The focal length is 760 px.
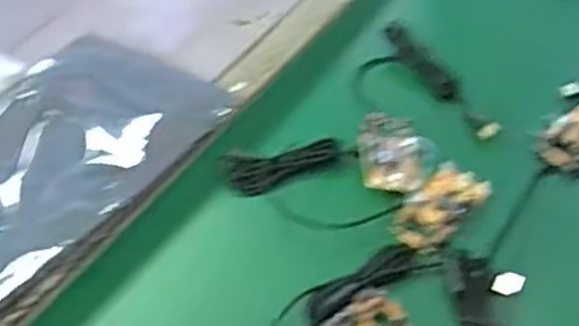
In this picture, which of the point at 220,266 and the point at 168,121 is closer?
the point at 220,266

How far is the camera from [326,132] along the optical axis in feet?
2.282

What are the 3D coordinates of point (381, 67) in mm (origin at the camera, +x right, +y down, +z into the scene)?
(92, -96, 765)

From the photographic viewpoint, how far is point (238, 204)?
2.151 feet

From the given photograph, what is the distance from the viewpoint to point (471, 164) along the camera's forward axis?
66.4 centimetres

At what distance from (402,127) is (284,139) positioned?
107 mm

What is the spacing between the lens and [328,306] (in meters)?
0.562

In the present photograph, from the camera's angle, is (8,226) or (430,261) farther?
(8,226)

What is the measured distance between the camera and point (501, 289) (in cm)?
57.0

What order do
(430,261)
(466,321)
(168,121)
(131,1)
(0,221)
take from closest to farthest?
(466,321) → (430,261) → (0,221) → (168,121) → (131,1)

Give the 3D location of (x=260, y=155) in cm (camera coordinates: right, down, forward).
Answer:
(-2.6, -0.7, 68.0)

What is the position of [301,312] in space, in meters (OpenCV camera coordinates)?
(0.009, 0.111, 0.568)

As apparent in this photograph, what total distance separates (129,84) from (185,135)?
8.1cm

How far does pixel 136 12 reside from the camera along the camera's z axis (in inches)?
34.91

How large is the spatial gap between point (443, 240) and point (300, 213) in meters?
0.121

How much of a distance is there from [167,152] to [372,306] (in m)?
0.254

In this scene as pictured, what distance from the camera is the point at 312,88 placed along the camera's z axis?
0.749 meters

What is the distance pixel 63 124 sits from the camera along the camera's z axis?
0.717 meters

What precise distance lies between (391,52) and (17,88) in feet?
1.204

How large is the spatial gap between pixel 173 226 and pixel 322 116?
17.3 centimetres

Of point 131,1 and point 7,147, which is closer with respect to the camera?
point 7,147

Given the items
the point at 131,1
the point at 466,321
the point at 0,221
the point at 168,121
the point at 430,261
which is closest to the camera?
the point at 466,321

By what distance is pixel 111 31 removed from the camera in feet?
2.834
